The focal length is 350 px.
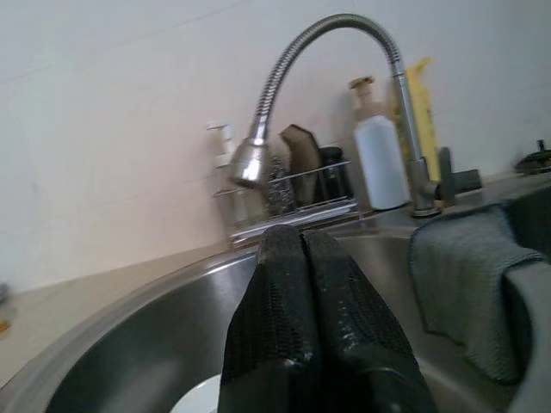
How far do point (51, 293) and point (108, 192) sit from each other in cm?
18.6

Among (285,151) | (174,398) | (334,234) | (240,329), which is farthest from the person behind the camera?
(285,151)

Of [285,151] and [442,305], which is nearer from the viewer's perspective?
[442,305]

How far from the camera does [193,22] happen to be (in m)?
0.550

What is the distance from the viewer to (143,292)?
1.448 feet

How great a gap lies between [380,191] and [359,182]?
0.048m

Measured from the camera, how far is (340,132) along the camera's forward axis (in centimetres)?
55.6

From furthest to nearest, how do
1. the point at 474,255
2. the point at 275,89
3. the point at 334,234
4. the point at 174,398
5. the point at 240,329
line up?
the point at 334,234
the point at 174,398
the point at 275,89
the point at 474,255
the point at 240,329

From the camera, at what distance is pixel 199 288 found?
0.459 meters

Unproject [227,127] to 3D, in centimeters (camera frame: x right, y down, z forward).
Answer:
(-7.5, -11.9, 52.4)

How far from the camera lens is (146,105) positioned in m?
0.573

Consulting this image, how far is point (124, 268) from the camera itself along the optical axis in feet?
1.990

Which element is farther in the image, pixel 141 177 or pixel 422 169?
pixel 141 177

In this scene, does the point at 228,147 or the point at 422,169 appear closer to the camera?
the point at 422,169

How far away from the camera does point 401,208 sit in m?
0.494

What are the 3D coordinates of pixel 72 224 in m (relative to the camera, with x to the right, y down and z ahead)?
(-0.359, 0.029, 0.610)

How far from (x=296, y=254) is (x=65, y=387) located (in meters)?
0.312

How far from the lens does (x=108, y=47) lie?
563mm

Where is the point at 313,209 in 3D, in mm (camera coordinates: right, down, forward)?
(52, 3, 509)

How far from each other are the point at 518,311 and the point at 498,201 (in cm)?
21.7

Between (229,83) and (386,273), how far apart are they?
0.372m

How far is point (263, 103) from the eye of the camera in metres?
0.339

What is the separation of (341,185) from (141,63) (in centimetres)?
37.6
